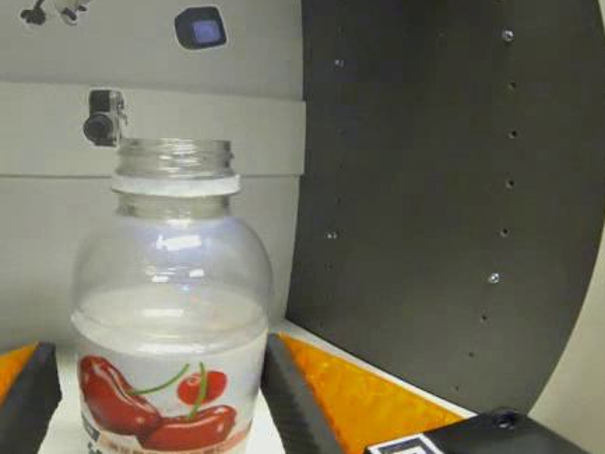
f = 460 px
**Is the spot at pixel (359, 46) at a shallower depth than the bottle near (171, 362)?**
Nope.

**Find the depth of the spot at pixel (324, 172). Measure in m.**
Approx. 0.388 meters.

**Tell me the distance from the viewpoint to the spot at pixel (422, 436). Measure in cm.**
Approx. 9.3 centimeters.

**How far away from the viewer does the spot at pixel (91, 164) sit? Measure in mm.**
Approx. 293 millimeters.

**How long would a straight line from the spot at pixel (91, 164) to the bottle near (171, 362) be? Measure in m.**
Approx. 0.232 meters.

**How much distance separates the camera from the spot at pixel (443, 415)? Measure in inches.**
Approx. 4.3 inches.

